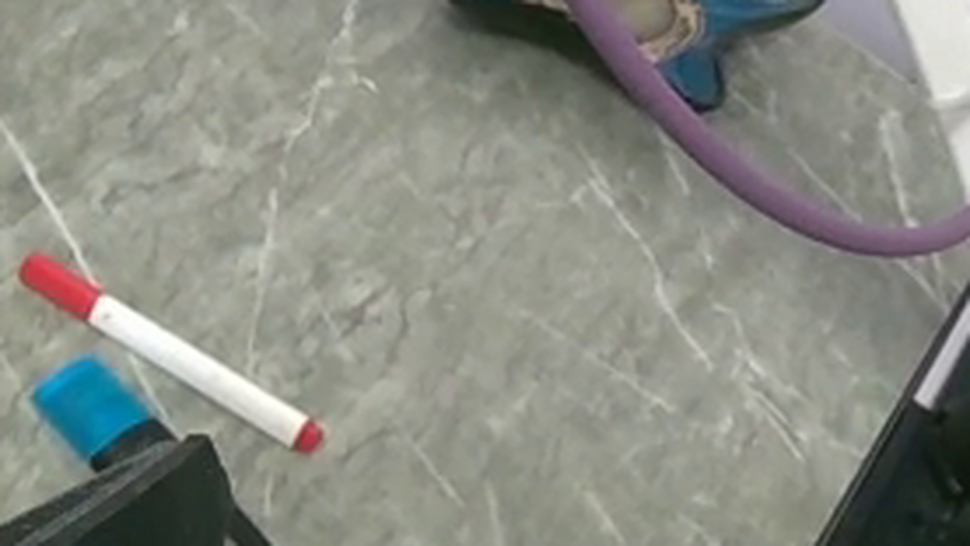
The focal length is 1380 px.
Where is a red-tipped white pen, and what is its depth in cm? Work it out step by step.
Location: (61, 285)
Edges: (23, 263), (315, 442)
Size in the image = sqrt((315 - 23)**2 + (442 - 263)**2) = 342 px
True size ~ 12.3 cm
Distance from the camera = focal length * true size / size in the image = 1380 * 12.3 / 342 = 49.6 cm
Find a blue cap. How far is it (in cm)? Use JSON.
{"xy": [85, 400], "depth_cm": 45.7}
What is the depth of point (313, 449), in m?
0.495
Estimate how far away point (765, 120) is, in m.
0.719
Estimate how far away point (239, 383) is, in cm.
49.0
